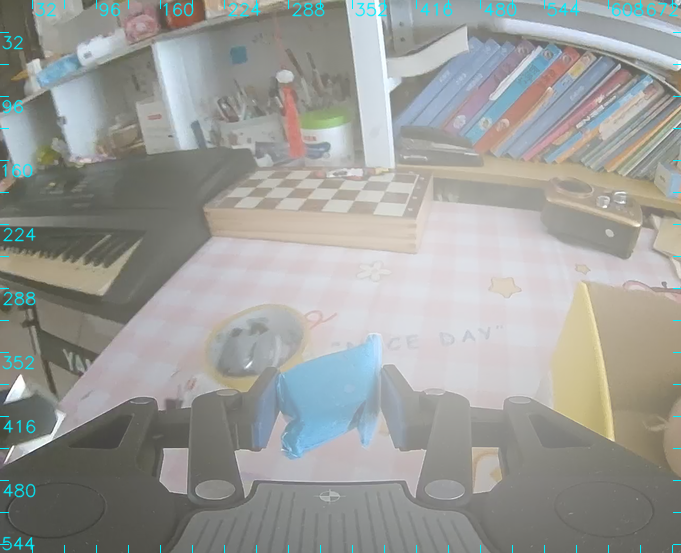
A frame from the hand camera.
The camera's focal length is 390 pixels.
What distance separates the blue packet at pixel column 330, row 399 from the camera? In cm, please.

11.9 centimetres.

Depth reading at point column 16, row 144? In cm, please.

89.2 centimetres.

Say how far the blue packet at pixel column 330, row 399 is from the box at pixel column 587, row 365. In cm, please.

13.1 centimetres.

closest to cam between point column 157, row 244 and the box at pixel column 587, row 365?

The box at pixel column 587, row 365.

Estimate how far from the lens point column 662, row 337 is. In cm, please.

18.7 centimetres.

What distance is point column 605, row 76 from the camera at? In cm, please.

42.1 centimetres.

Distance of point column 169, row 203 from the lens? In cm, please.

54.2 centimetres.

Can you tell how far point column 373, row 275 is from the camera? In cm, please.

41.7 centimetres.

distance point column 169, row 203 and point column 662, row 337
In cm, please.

60.3 centimetres.

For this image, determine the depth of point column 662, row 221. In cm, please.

43.6 centimetres.

